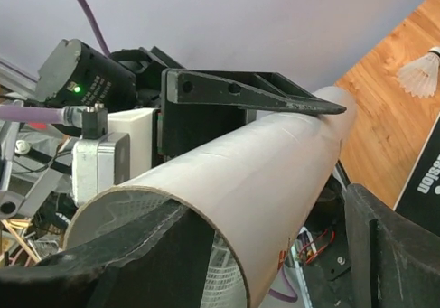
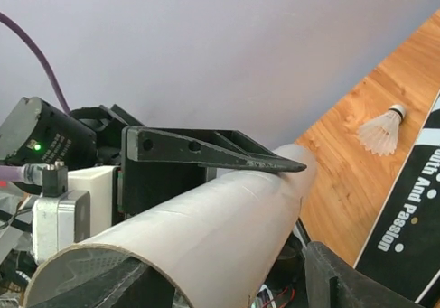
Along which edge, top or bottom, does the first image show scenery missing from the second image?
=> bottom
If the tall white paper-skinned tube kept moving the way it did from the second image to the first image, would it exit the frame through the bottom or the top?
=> the top
